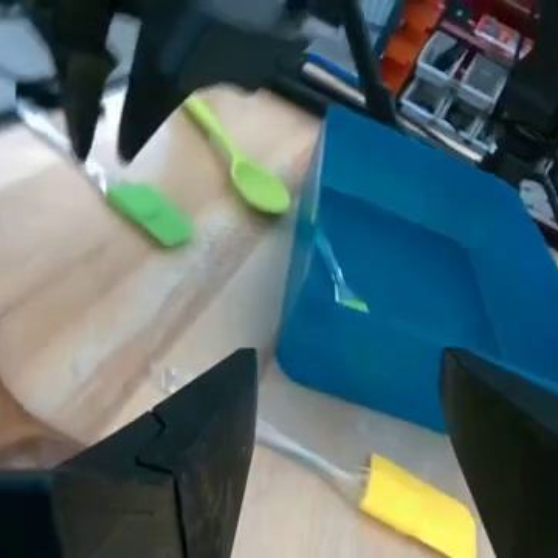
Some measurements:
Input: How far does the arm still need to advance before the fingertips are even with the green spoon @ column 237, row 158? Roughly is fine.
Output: 12 in
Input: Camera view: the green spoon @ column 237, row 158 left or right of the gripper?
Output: left
